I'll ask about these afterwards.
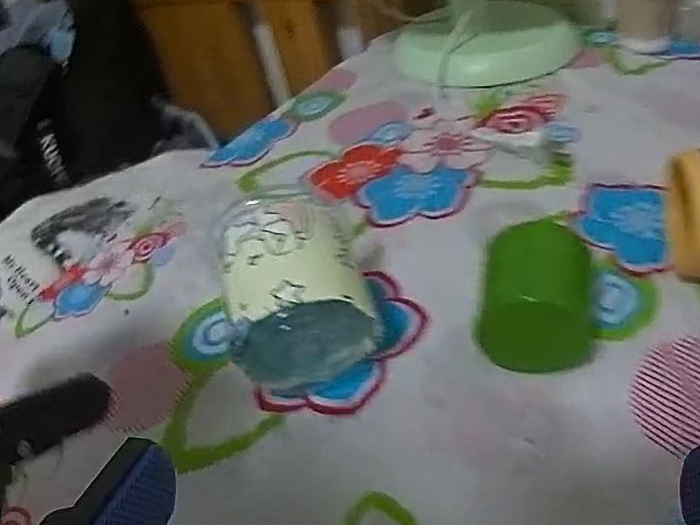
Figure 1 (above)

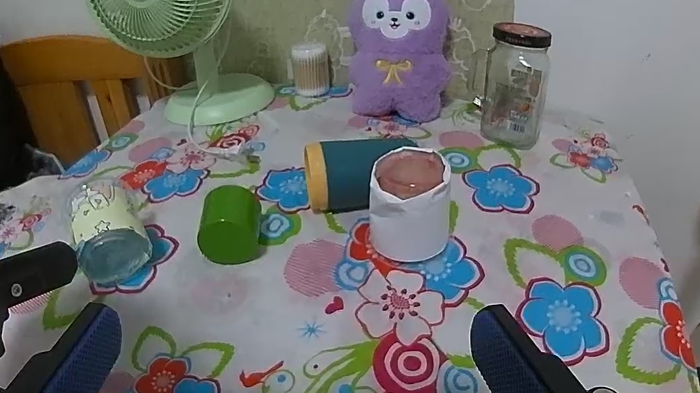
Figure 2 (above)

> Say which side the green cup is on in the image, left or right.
Left
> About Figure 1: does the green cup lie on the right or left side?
Right
